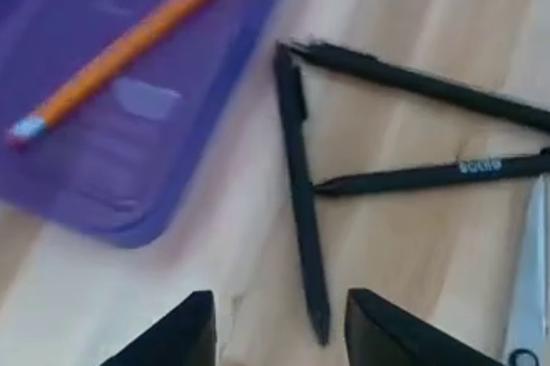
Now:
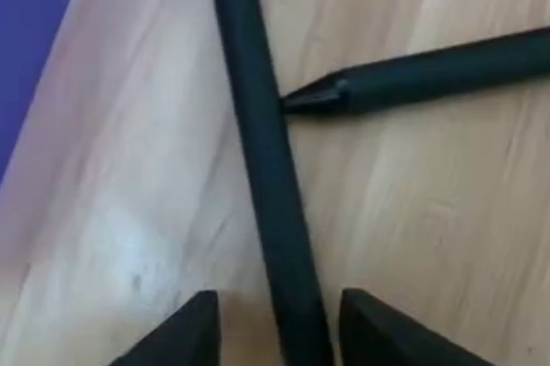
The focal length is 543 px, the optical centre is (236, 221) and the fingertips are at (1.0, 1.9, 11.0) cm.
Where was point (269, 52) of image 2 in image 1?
[307, 164]
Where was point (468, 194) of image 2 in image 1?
[398, 237]
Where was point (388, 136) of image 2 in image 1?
[362, 207]
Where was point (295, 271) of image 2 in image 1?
[313, 264]
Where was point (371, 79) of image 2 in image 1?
[355, 180]
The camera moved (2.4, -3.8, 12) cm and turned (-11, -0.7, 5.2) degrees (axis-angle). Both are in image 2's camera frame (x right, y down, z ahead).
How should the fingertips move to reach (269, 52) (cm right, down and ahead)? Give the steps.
Match in image 1: (307, 164)
Lens distortion: small
Without the rotation = (307, 164) rotated by (11, 0.7, -5.2) degrees = (306, 48)
Disparity in x = 306 - 269 = 37 px
Pixels from centre = 306 - 236 = 70 px
Depth = (focal length × move right - pixels from centre × move ahead) / disparity = (543 × 2.4 - 70 × 12) / 37 = (1303.2 - 840) / 37 = 463.2 / 37 = 12.5 cm
Right of the camera = (x - centre x) × depth / focal length = (269 - 236) × 12.5 / 543 = 0.8 cm
Down from the camera = (y - centre y) × depth / focal length = (52 - 221) × 12.5 / 543 = -3.9 cm
From the fingertips = (right, down, depth) - fingertips = (0.8, -3.9, 12.5) - (1.0, 1.9, 11.0) = (-0.2, -5.8, 1.5) cm
Would the fingertips close on that exact spot? no
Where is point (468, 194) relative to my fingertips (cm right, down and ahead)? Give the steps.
Match in image 1: (398, 237)
Lens distortion: small
Without the rotation = (398, 237) rotated by (11, 0.7, -5.2) degrees = (404, 116)
Disparity in y = 116 - 194 = -78 px
Pixels from centre = 116 - 221 = -105 px
Depth = (focal length × move down - pixels from centre × move ahead) / disparity = (543 × (-3.8) - (-105) × 12) / (-78) = (-2063.4 - (-1260)) / (-78) = -803.4 / (-78) = 10.3 cm
Right of the camera = (x - centre x) × depth / focal length = (468 - 236) × 10.3 / 543 = 4.4 cm
Down from the camera = (y - centre y) × depth / focal length = (194 - 221) × 10.3 / 543 = -0.5 cm
From the fingertips = (right, down, depth) - fingertips = (4.4, -0.5, 10.3) - (1.0, 1.9, 11.0) = (3.4, -2.4, -0.7) cm
Would the fingertips close on that exact spot? no
